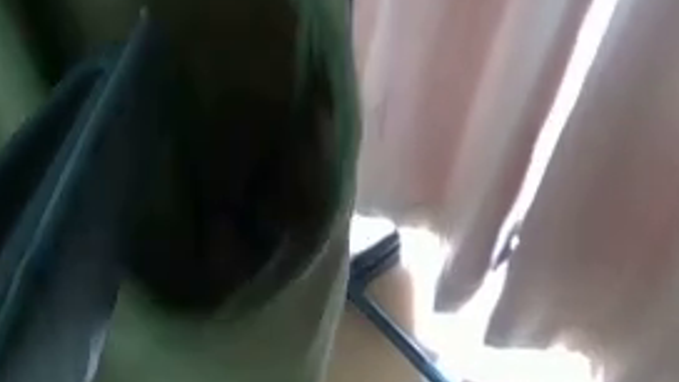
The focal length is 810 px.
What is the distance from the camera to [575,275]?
0.952 meters

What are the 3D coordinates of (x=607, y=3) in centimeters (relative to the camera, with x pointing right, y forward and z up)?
(23.7, 67.6, 16.3)

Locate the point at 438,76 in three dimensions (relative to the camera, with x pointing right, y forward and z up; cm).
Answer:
(11.4, 89.8, 12.9)

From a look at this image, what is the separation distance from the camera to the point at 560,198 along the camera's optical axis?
2.912 ft

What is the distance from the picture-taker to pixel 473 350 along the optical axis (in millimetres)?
1094

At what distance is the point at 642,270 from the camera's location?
2.811 ft

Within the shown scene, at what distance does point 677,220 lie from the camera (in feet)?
2.552

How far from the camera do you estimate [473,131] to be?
2.975 feet

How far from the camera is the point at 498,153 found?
2.957 ft

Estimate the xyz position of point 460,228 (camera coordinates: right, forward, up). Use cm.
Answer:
(16.0, 104.7, -4.8)

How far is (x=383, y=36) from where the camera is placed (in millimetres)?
955

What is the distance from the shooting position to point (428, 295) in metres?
1.141
